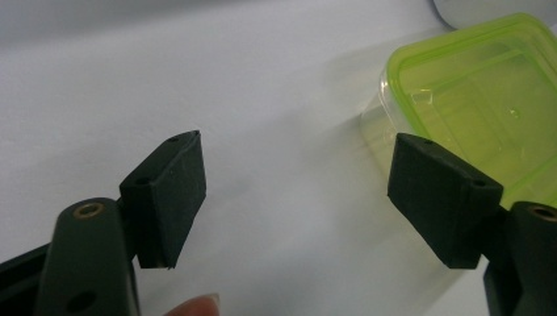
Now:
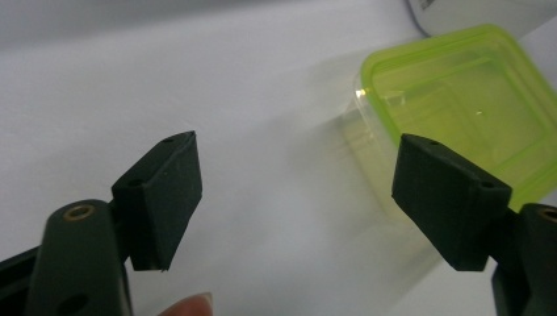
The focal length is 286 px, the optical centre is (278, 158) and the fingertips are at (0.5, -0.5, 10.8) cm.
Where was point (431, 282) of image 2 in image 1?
[455, 294]
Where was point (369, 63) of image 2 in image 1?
[396, 59]
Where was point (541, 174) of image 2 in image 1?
out of view
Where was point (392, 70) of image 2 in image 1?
[419, 66]
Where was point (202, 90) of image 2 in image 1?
[209, 86]
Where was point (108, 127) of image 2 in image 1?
[112, 127]
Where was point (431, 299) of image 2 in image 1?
[455, 313]
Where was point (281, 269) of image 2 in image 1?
[293, 272]
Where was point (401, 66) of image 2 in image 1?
[428, 62]
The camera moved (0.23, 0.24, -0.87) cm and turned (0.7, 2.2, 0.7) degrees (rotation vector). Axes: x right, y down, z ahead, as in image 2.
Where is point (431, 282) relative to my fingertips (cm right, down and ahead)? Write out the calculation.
Same point in image 1: (455, 294)
Lens distortion: small
With the camera's turn undone = (455, 294) rotated by (-0.7, -2.2, -0.7) degrees = (443, 293)
Shift in x = 443 - 431 = 12 px
Pixels from centre = 443 - 278 = 165 px
Depth = (focal length · move right - pixels from centre · move ahead) / shift = (286 · 0.23 - 165 · (-0.87)) / 12 = (65.78 - (-143.55)) / 12 = 209.33 / 12 = 17.4 cm
Right of the camera ≈ 9.4 cm
Down from the camera ≈ 7.7 cm
Offset = (right, down, depth) - fingertips = (9.4, 7.7, 17.4) - (0.5, -0.5, 10.8) = (8.9, 8.2, 6.6) cm
Would closing now pinch that exact spot? no
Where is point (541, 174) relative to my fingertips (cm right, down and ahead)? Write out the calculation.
Same point in image 1: out of view, so can't triangulate
Depth by eye ≈ 18.0 cm
Right of the camera = (x - centre x) · depth / focal length = (541 - 278) · 18.0 / 286 = 16.6 cm
Down from the camera = (y - centre y) · depth / focal length = (174 - 158) · 18.0 / 286 = 1.0 cm
Offset = (right, down, depth) - fingertips = (16.6, 1.0, 18.0) - (0.5, -0.5, 10.8) = (16.1, 1.5, 7.2) cm
Would closing now pinch that exact spot? no
